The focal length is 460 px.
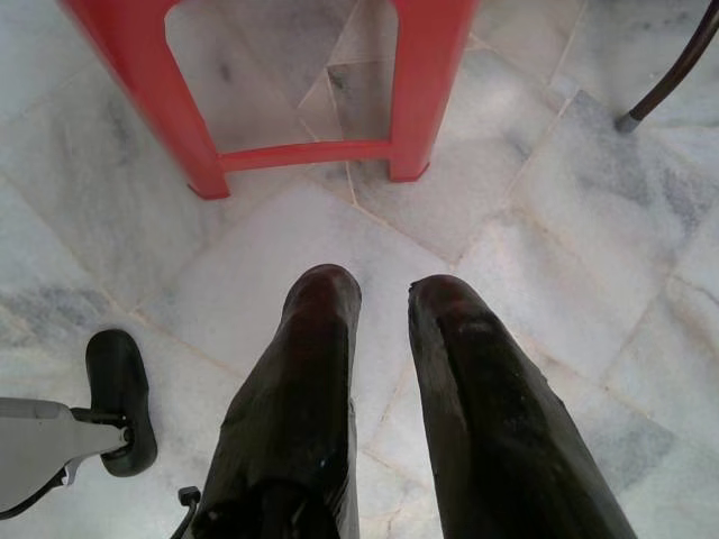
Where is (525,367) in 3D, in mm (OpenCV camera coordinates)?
(26, 15, 65)

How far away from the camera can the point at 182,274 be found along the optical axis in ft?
2.03

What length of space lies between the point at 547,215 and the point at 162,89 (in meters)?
0.53

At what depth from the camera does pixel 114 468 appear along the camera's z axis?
1.865 feet

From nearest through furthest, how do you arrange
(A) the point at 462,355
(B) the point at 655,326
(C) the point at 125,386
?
(A) the point at 462,355 < (C) the point at 125,386 < (B) the point at 655,326

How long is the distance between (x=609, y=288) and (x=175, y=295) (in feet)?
2.03

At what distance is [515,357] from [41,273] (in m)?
0.71

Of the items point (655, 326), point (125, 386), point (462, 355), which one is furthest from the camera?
point (655, 326)

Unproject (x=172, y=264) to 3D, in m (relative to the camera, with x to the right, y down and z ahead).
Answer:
(-0.248, 0.001, 0.618)

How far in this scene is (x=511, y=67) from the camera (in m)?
0.65

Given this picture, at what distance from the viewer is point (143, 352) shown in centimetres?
61.0

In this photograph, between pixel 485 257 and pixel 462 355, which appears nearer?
pixel 462 355

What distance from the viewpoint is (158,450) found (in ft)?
1.98

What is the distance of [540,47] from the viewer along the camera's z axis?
0.66 meters

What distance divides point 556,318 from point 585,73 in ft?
1.21

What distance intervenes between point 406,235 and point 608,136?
343 millimetres

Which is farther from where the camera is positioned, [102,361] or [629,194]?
[629,194]

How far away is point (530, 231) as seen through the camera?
643 millimetres

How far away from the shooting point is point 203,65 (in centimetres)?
63.2

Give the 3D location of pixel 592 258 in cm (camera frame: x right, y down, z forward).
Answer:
(35.2, -0.7, 64.7)

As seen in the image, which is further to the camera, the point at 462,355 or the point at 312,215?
the point at 312,215

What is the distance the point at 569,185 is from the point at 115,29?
0.59 metres

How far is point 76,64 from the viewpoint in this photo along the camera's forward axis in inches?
24.77
